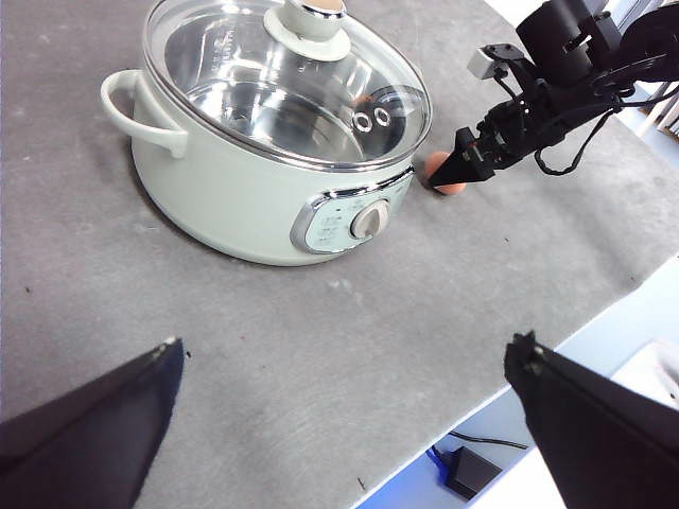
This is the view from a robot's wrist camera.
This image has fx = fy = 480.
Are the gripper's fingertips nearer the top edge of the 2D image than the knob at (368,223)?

No

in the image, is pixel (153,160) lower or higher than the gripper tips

Higher

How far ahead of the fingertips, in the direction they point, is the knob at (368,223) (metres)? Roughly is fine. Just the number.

0.27

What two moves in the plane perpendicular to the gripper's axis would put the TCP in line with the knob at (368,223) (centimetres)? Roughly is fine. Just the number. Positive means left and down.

[-2, 4]

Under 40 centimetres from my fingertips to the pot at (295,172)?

Yes

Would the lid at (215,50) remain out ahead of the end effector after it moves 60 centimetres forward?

No

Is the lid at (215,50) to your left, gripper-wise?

Yes

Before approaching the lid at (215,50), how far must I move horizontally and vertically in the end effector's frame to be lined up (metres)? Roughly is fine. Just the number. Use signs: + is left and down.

[0.12, -0.09]

